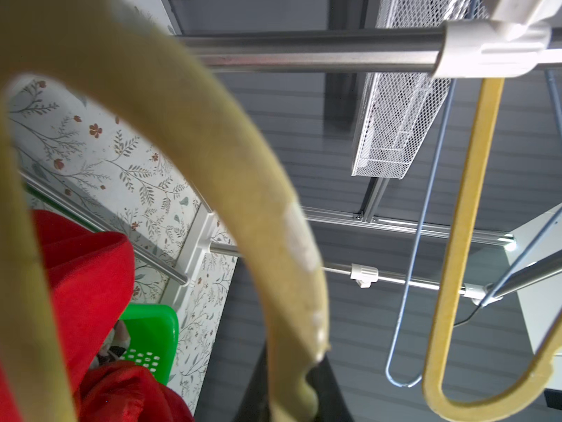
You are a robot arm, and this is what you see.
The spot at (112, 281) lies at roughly 16 cm from the camera.
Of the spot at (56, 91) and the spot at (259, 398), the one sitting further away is the spot at (56, 91).
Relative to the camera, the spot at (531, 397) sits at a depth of 13 cm.
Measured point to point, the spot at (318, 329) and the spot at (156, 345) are 37 cm apart.
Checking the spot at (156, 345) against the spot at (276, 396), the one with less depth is the spot at (276, 396).
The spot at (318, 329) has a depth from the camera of 7 cm.
